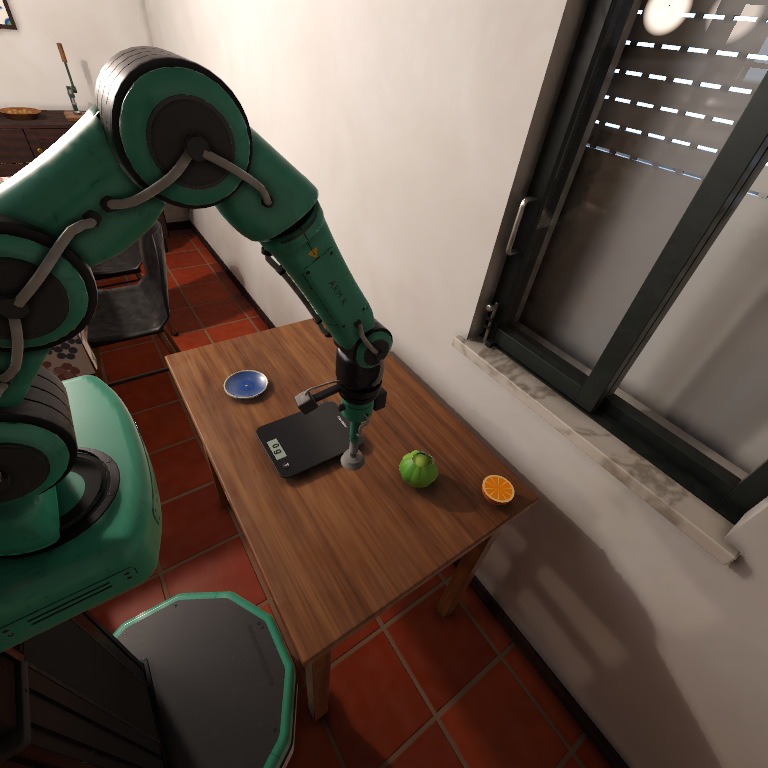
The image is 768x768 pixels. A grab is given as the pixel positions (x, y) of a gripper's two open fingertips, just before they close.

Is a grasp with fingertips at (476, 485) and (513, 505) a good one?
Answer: Yes

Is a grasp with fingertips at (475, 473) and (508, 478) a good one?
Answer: No

